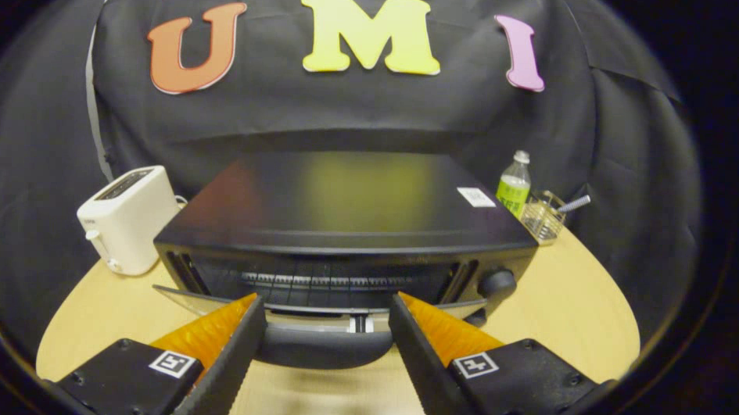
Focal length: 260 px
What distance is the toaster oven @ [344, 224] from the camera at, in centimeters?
18.6
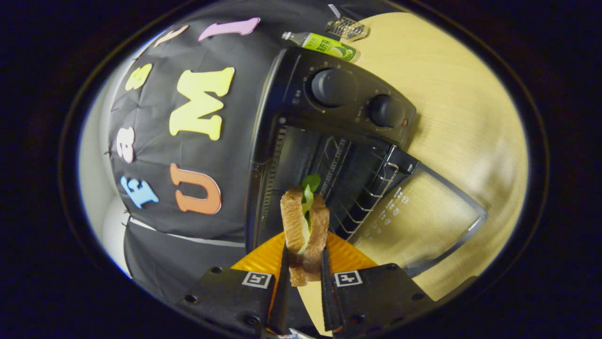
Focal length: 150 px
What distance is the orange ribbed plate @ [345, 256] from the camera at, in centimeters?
8.8
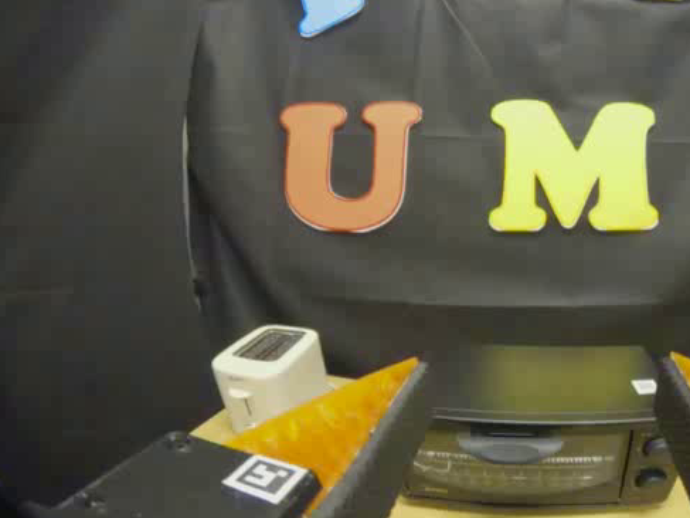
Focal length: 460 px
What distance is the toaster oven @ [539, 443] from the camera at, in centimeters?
39.4
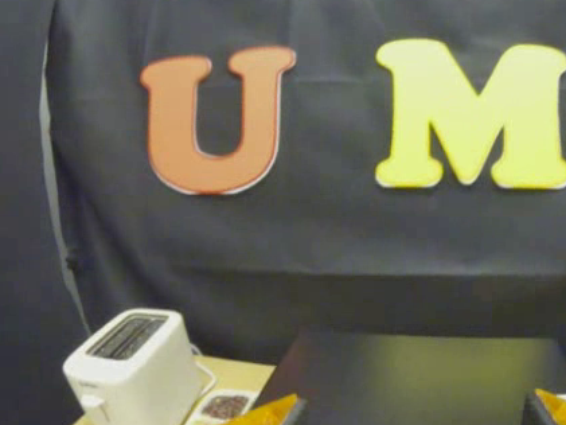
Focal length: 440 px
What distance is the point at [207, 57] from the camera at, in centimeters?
82.6
